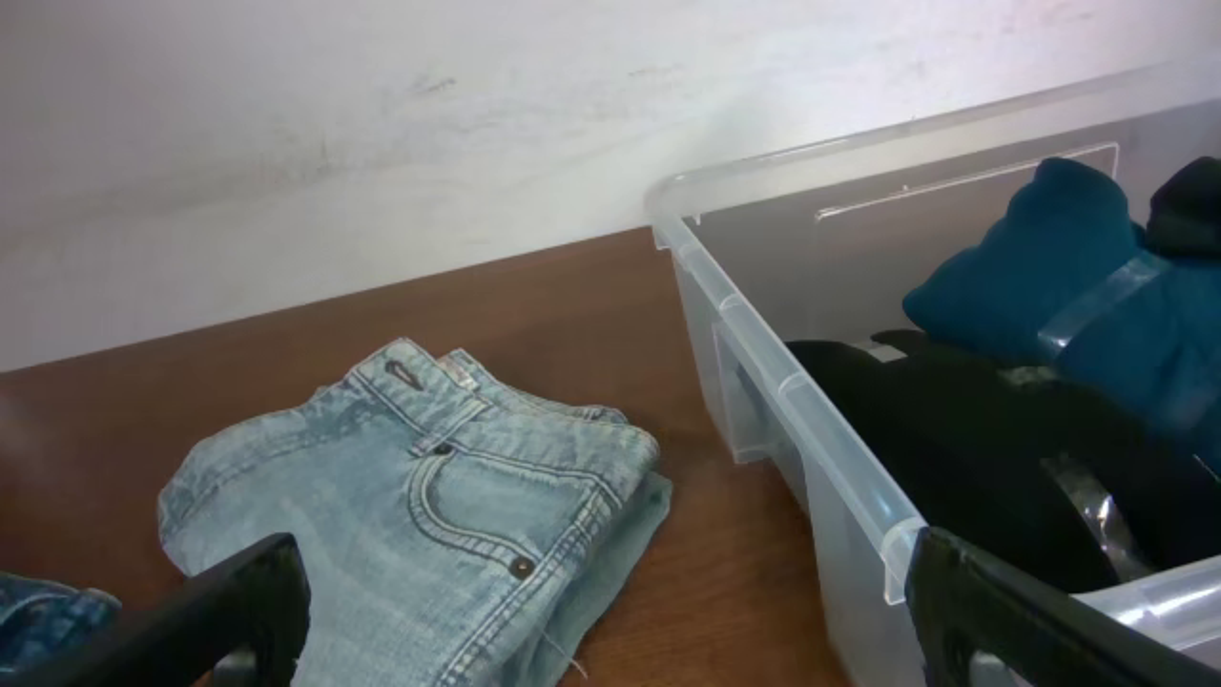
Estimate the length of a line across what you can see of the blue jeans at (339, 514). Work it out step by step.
Real span ≈ 25.7 cm
Edge pixels: (159, 516), (666, 511)
Apparent span = √((666 - 159)² + (516 - 511)²) = 507 px
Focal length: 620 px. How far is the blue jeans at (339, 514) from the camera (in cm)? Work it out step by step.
Distance from the camera = focal length × real span / apparent span = 620 × 25.7 / 507 = 31.4 cm
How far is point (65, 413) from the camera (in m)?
0.522
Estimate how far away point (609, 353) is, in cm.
45.4
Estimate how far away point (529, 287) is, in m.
0.567
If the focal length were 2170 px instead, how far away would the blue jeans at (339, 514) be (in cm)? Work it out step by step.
Distance from the camera = focal length × real span / apparent span = 2170 × 25.7 / 507 = 110.0 cm
